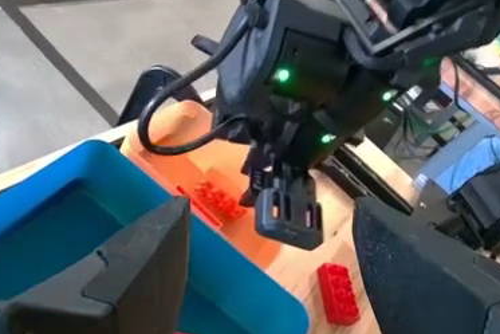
1. What's the z-distance of the red block at x=334, y=275 from the camera, in millimetres? Just the number.
501
2. quick check: the red block at x=334, y=275 left or right of the tool tip
right
3. Would the hand remain short of the blue bin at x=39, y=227 following a 200 mm forward move along its axis? Write 1 for yes and 0 for no.
1
4. Determine the vertical component, in the gripper camera image, of the red block at x=334, y=275's offset from the gripper's pointing line. Report lengths in millimetres.
down by 259
5. Is the blue bin leftwards compared to the claw? Write 1 for yes and 0 for no.
1
